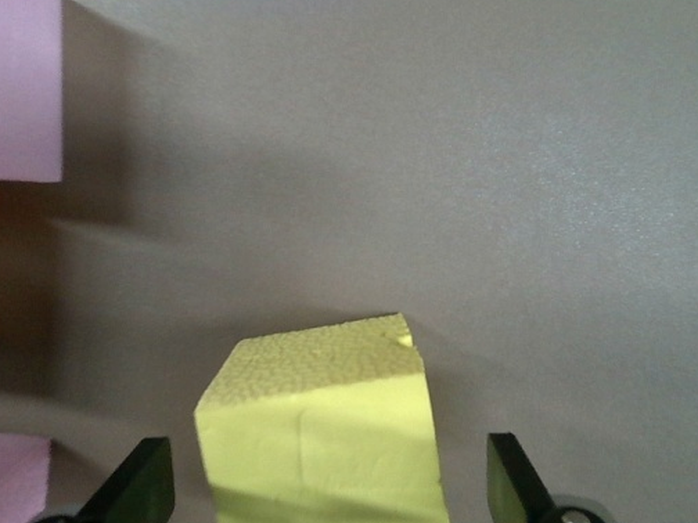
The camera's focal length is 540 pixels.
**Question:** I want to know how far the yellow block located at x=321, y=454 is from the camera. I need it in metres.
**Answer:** Approximately 0.137 metres.

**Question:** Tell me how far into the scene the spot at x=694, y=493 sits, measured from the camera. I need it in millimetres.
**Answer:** About 201 millimetres.

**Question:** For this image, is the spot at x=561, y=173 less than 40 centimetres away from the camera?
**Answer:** Yes

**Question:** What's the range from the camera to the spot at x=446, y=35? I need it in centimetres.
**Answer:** Depth: 17.8 centimetres.

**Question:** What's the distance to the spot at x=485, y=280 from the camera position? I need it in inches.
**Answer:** I'd say 7.5 inches.

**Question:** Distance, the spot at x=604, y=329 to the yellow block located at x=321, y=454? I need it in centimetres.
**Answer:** 11.6 centimetres

